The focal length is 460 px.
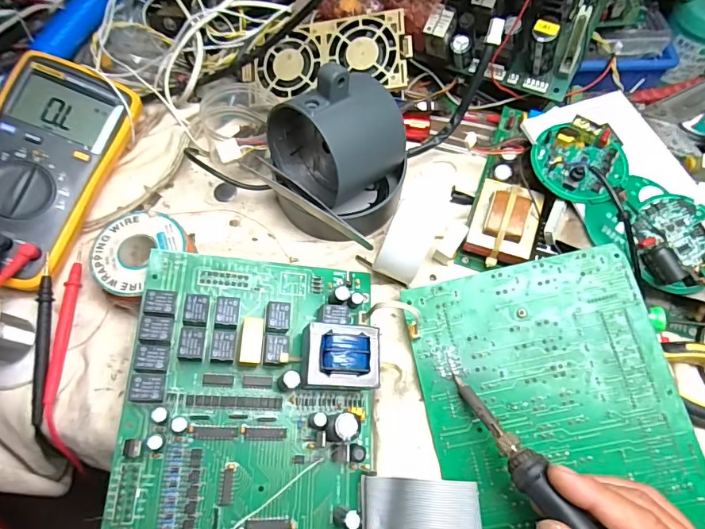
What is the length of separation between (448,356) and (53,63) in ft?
1.233

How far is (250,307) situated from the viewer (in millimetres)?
325

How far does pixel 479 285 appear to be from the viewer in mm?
335

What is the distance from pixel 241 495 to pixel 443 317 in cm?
17.6

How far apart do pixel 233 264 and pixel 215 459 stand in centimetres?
12.9

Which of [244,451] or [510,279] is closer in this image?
[244,451]

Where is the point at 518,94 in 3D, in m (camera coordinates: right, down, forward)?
(0.145, -0.149, 0.405)

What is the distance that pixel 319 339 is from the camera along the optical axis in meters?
0.299

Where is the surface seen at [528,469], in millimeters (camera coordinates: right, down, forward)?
(99, 116, 260)

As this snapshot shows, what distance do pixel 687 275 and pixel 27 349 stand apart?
0.460m

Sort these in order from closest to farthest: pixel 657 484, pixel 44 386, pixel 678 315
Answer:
1. pixel 657 484
2. pixel 44 386
3. pixel 678 315

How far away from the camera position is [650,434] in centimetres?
29.5

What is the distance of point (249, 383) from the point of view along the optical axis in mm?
308

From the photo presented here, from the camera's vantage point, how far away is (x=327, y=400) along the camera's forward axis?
0.320m

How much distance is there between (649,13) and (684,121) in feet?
0.342

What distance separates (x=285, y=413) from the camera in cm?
30.8

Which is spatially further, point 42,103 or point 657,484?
point 42,103

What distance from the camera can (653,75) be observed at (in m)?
0.416

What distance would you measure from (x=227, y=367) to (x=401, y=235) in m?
0.150

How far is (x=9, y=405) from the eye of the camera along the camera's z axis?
12.59 inches

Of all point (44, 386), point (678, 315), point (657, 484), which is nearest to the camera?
point (657, 484)

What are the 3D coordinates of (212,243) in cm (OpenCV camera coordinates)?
(-11.4, -1.7, 37.4)

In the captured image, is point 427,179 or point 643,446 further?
point 427,179
